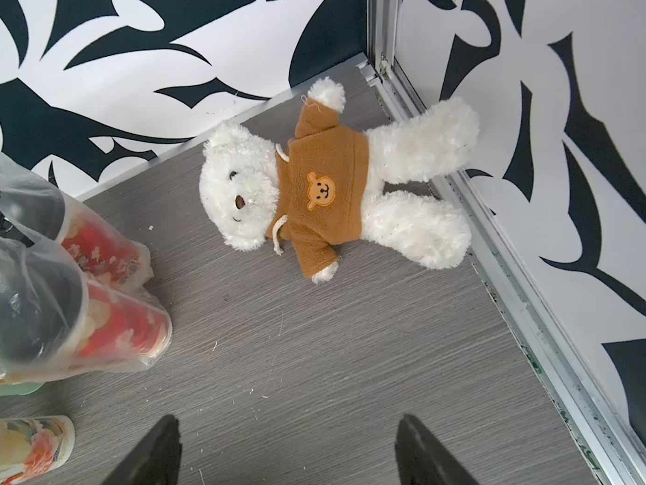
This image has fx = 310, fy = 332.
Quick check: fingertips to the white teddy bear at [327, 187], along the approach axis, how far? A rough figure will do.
28 cm or so.
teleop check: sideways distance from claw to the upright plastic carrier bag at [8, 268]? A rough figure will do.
It comes to 21 cm to the left.
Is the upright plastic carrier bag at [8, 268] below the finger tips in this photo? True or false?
False.
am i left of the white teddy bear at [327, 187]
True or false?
true
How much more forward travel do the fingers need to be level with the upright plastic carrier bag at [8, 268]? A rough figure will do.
Approximately 13 cm.
